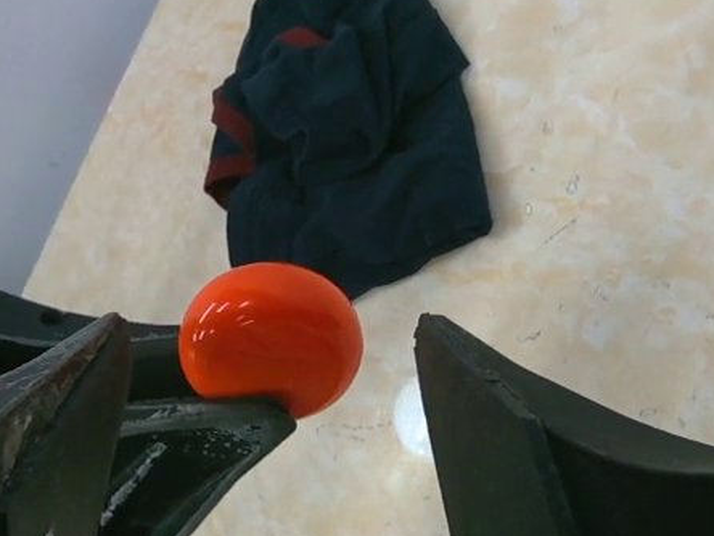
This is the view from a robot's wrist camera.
[INFO] the point at <443, 147> z-depth: 0.349 metres
[INFO] camera-nearest of the point at <285, 284> and the point at <45, 284>: The point at <285, 284>
[INFO] straight-line distance the point at <225, 44> to the point at <137, 280>: 0.225 metres
